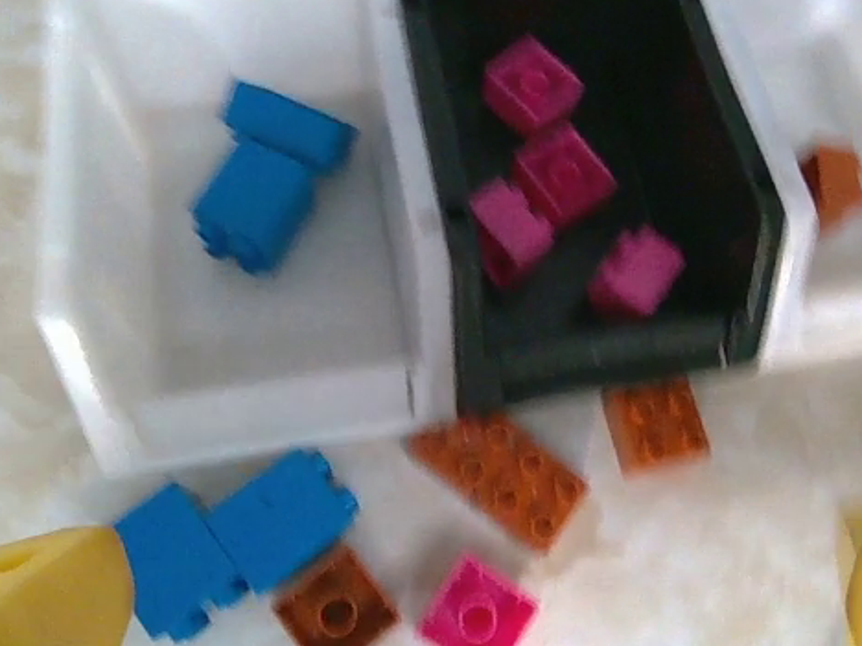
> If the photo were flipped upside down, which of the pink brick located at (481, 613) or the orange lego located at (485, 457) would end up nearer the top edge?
the pink brick
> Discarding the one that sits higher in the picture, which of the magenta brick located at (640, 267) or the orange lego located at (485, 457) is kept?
the orange lego
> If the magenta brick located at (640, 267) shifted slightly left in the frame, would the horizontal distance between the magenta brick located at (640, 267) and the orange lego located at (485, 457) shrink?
yes
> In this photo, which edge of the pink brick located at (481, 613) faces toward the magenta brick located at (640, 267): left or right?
right
